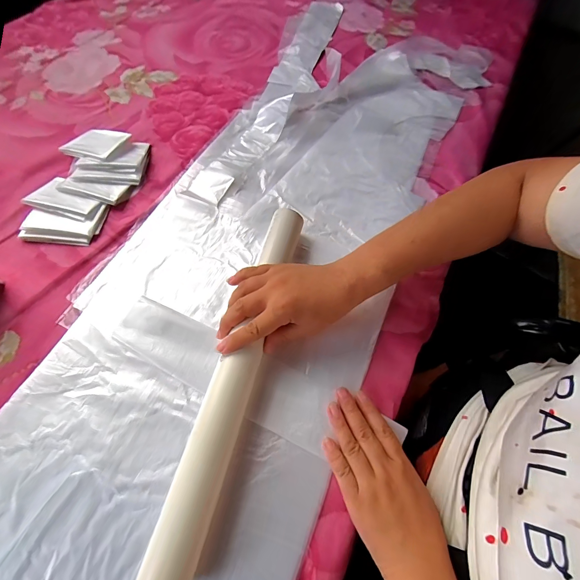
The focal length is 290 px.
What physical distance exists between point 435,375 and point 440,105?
1.469 ft

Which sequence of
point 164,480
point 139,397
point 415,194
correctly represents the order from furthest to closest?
1. point 415,194
2. point 139,397
3. point 164,480

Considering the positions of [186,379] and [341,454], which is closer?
[341,454]

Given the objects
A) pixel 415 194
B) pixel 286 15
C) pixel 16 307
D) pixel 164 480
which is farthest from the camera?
pixel 286 15

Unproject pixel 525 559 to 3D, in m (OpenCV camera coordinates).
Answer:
(0.141, 0.161, 0.175)

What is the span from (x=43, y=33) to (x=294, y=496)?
879mm

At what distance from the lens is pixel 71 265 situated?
1.144 feet

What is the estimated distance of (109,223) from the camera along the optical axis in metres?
0.381

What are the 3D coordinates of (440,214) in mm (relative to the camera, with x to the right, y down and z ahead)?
(148, -75, 290)

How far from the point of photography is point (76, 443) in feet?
0.873

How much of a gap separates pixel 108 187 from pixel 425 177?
446 mm

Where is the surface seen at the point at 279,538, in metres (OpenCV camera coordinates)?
(-0.009, 0.209, 0.246)

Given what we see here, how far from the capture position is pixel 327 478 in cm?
26.4

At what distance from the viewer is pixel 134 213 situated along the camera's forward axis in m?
0.388

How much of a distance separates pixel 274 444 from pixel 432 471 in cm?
15.9

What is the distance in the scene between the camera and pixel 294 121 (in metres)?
0.469

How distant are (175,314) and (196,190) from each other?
18.1cm

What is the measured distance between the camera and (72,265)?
348 millimetres

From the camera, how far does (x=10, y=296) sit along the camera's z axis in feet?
1.081

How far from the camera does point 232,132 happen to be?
1.511 feet

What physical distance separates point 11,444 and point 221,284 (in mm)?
238

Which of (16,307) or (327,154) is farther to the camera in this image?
(327,154)
